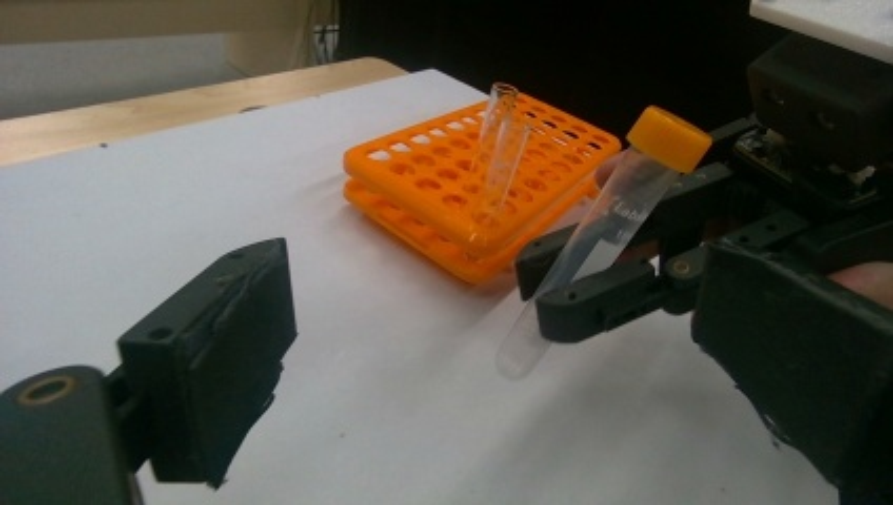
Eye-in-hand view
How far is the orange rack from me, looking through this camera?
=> 29.1 centimetres
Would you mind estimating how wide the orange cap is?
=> 1.2 centimetres
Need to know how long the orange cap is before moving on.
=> 1.9 centimetres
